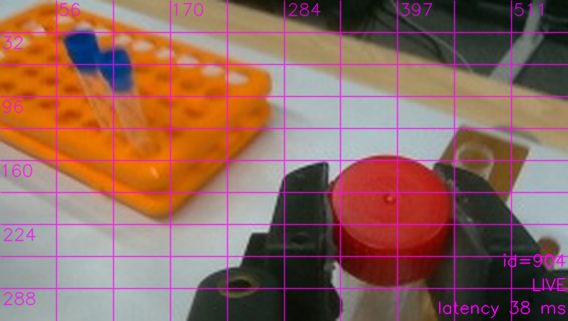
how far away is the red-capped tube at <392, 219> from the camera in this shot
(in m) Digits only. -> 0.081
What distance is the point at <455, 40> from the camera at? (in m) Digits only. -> 1.692
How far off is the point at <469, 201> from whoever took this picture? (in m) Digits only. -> 0.083
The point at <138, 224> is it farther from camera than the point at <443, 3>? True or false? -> False.
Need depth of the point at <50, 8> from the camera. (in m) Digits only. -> 0.457
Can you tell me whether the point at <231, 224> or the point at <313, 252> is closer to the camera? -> point at <313, 252>
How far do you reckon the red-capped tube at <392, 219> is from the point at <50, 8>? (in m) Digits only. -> 0.455
